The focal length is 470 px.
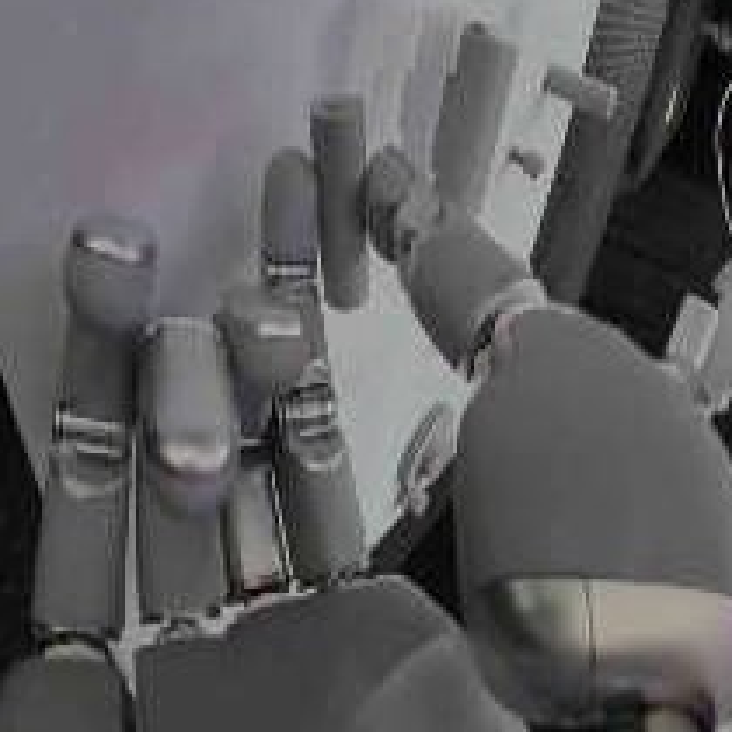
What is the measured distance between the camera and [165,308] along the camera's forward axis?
12.5 centimetres

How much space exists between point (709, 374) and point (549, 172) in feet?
0.69

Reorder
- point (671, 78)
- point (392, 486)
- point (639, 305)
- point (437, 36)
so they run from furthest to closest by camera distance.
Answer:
point (639, 305) > point (671, 78) > point (392, 486) > point (437, 36)

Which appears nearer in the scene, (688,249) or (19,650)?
(19,650)

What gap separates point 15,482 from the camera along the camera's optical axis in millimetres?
110

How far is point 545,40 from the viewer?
232 millimetres

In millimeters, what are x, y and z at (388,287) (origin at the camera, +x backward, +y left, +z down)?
(-215, -11, -29)

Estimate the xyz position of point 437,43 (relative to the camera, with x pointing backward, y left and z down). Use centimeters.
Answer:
(-14.7, -2.5, -9.0)

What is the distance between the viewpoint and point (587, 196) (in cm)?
47.0

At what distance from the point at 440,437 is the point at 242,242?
246 mm

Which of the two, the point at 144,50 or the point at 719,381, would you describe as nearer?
the point at 144,50

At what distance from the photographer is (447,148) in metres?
0.17

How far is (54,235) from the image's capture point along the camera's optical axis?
0.09m

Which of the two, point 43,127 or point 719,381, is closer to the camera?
point 43,127

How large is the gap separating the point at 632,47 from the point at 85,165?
52.9 cm

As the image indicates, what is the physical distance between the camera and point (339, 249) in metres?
0.14

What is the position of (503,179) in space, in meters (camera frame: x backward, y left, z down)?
(-0.258, -0.081, -0.087)

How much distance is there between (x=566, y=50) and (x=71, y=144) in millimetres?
293

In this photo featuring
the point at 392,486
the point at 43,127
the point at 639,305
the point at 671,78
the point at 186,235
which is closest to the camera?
the point at 43,127

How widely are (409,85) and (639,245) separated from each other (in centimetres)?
163.6

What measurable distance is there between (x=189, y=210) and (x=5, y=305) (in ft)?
0.17

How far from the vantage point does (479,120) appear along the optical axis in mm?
158

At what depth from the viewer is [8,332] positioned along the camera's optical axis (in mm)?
91
